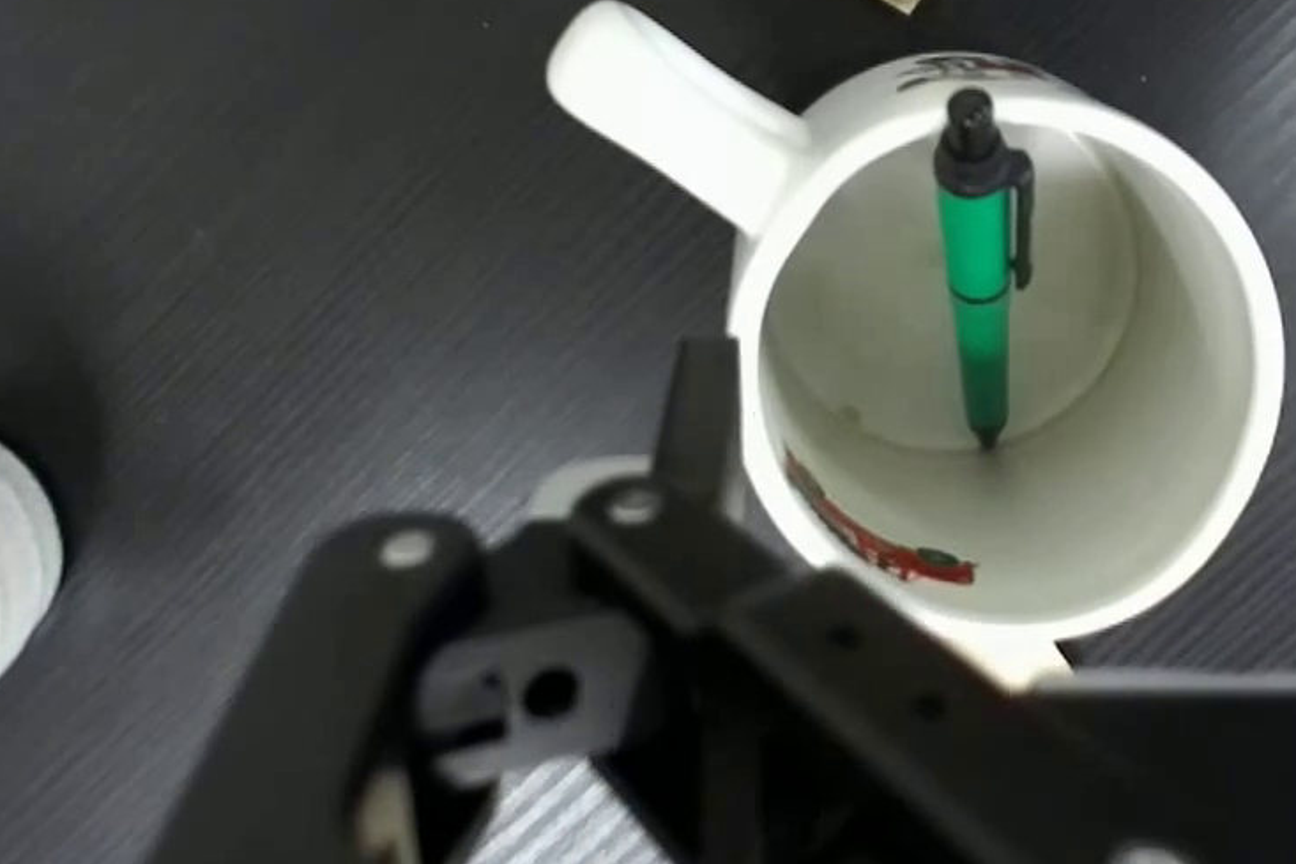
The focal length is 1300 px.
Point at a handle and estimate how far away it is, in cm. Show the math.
Pixel: (635, 80)
Edge pixels: (562, 35), (785, 185)
Size in pixels = sqrt((785 - 562)^2 + (185 - 35)^2) = 269 px
Real size ≈ 4.6 cm
Depth = focal length * real size / size in pixels = 1300 * 4.6 / 269 = 22.2 cm
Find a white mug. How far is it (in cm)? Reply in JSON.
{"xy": [1028, 539], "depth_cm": 24.4}
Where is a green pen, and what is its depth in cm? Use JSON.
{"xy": [980, 168], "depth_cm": 19.2}
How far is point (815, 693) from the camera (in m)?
0.09
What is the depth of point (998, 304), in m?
0.23
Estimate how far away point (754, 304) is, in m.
0.20
